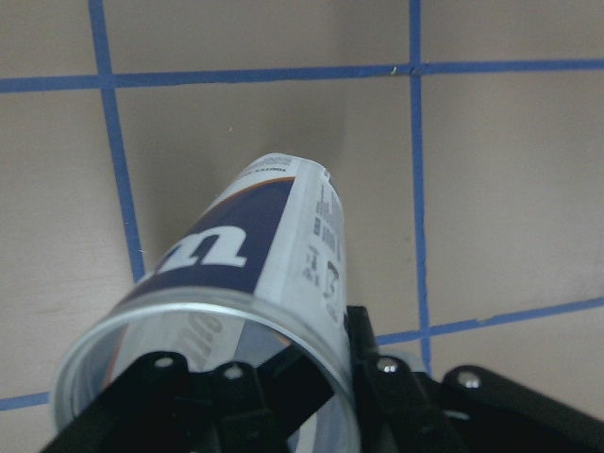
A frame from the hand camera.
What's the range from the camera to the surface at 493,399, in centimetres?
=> The camera is 10.4cm from the surface at 493,399.
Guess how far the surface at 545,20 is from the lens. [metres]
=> It's 0.390m away.
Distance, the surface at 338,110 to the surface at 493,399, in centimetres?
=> It's about 29.3cm.
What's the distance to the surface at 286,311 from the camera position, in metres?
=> About 0.126m.
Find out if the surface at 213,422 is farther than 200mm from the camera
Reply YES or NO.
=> NO
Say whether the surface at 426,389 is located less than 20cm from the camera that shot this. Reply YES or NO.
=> YES
